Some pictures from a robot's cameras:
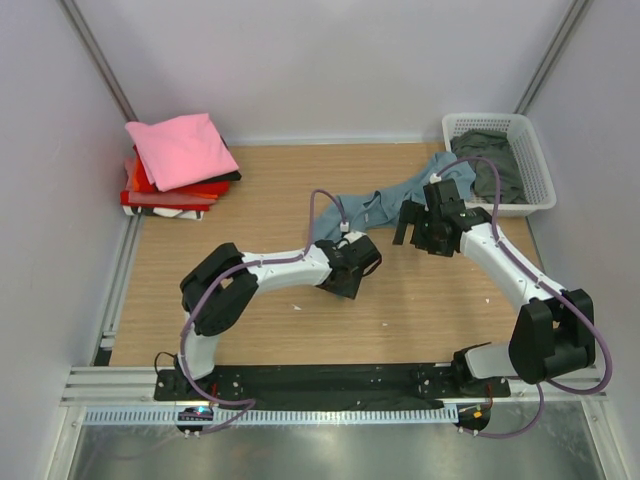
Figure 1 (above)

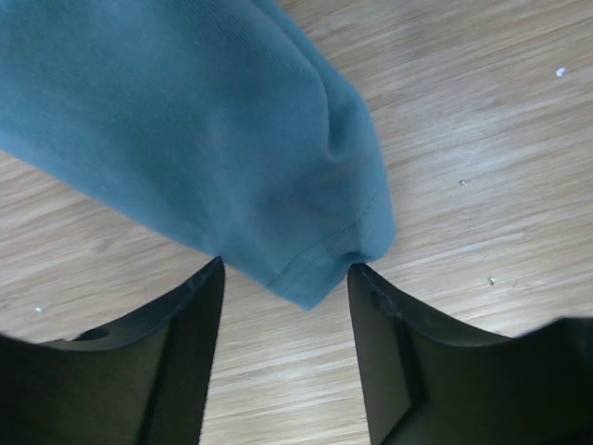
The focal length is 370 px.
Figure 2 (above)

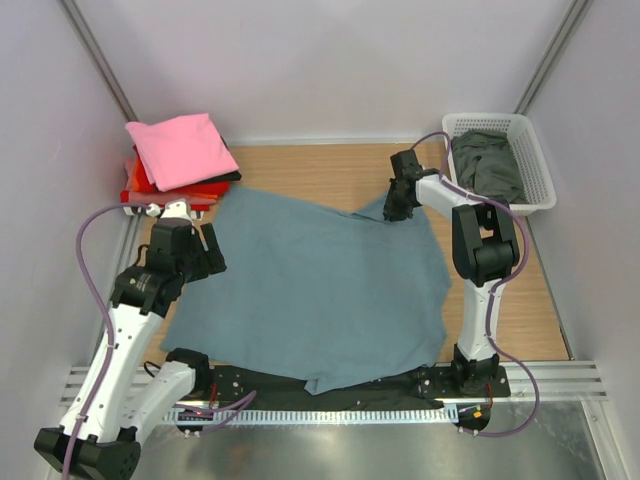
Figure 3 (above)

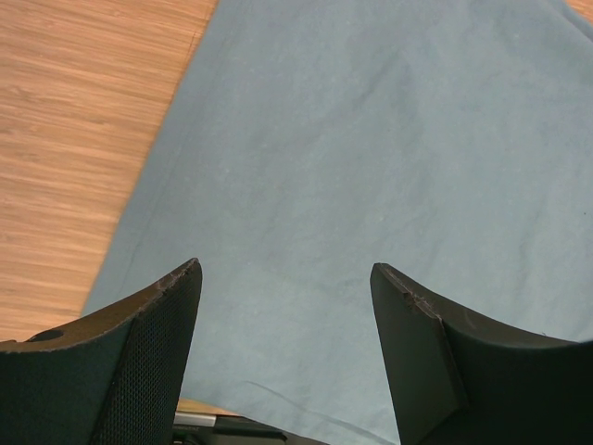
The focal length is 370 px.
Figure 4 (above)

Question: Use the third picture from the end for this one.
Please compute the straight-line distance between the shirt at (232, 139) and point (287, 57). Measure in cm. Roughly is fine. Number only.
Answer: 3

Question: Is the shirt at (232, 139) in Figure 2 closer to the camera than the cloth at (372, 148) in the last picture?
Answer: yes

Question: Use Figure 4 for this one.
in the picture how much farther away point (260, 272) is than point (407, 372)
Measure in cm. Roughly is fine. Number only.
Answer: 23

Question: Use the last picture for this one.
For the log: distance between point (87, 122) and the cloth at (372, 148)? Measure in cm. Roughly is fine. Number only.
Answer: 25

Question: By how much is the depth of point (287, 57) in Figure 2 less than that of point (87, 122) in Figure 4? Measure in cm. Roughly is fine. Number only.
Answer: 18

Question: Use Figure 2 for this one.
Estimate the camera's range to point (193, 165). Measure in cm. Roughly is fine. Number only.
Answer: 13

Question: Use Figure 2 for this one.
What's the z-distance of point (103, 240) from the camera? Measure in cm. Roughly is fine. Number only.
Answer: 15

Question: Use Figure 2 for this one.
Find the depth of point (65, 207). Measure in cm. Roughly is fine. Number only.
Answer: 15

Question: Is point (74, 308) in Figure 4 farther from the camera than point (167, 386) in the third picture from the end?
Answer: yes

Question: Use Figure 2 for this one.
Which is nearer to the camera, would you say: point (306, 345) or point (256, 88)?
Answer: point (256, 88)

